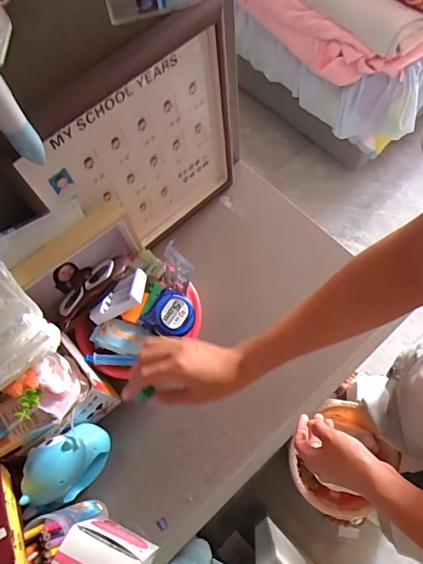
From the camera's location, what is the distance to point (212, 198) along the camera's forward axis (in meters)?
0.704

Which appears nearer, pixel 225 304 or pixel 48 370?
pixel 48 370

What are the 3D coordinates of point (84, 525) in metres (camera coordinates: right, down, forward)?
(-0.128, 0.247, 0.389)

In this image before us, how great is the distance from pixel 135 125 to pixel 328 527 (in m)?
1.079

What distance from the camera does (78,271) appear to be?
1.878ft

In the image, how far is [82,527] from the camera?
38.2 cm

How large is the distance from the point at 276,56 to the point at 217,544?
1396 millimetres

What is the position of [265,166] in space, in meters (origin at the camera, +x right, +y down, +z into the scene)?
(0.206, -0.415, 1.552)

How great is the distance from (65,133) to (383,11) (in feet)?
3.084

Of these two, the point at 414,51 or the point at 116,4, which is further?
the point at 414,51

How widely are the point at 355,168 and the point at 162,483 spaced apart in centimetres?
122.8

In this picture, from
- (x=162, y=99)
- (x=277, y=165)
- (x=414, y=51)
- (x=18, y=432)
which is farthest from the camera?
(x=277, y=165)

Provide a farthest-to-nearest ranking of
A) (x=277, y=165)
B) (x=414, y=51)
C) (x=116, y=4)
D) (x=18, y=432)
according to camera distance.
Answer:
(x=277, y=165), (x=414, y=51), (x=18, y=432), (x=116, y=4)

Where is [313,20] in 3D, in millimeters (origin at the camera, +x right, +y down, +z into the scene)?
(265, -657, 1113)

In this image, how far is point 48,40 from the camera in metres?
0.404

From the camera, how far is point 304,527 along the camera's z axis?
1031 millimetres

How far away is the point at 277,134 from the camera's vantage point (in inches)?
59.67

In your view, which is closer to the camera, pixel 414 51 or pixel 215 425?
pixel 215 425

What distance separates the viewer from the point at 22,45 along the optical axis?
0.403m

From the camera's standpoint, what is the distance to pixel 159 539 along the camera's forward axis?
496 millimetres

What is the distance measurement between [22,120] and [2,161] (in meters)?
0.053

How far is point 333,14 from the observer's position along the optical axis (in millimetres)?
1101

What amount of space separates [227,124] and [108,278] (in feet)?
0.986
